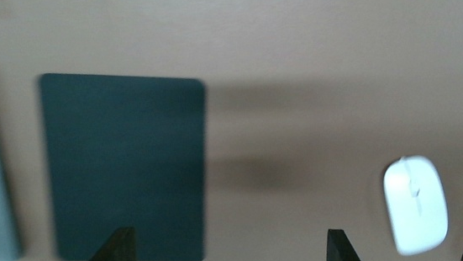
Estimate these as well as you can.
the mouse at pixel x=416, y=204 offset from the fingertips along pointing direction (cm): 18
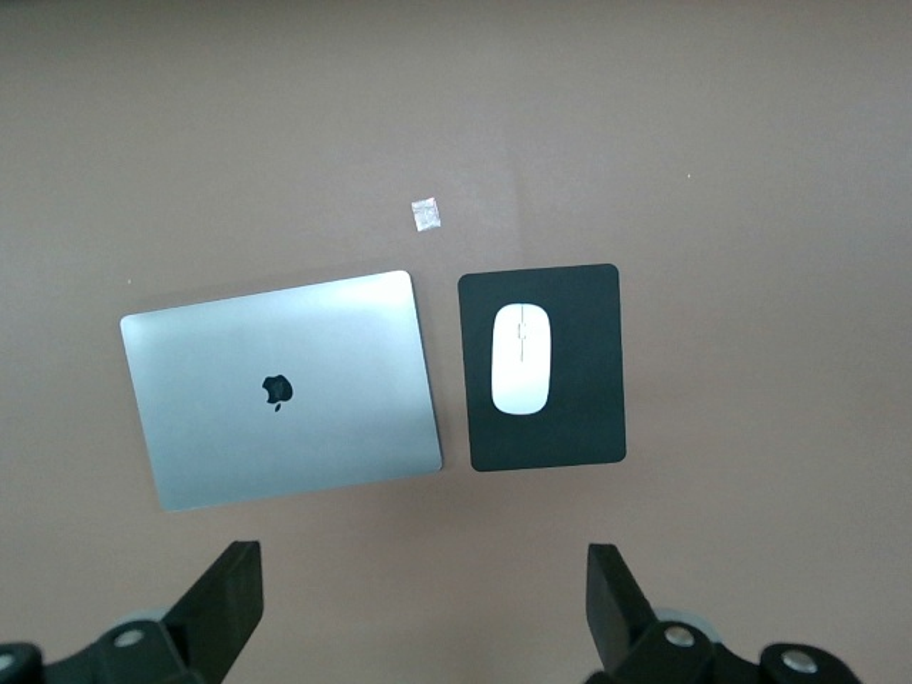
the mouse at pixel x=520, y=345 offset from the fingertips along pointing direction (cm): 41
